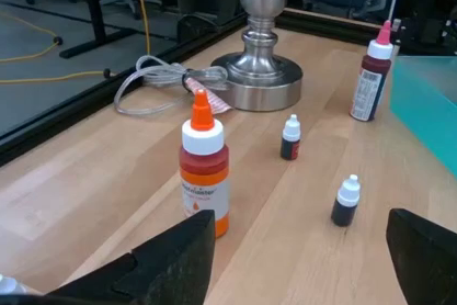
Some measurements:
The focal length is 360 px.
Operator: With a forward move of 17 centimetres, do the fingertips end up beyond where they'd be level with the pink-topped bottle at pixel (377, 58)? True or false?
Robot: false
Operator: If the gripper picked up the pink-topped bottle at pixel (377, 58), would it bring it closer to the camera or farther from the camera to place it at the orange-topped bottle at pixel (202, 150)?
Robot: closer
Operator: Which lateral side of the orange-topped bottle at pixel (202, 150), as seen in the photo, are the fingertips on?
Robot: right
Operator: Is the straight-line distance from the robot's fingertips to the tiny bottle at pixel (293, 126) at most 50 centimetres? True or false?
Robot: true
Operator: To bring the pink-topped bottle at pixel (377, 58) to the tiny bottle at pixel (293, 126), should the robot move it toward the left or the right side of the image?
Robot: left
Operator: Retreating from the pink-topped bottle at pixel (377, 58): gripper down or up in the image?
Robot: down
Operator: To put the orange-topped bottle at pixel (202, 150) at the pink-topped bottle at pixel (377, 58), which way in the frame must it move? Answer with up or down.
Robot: up
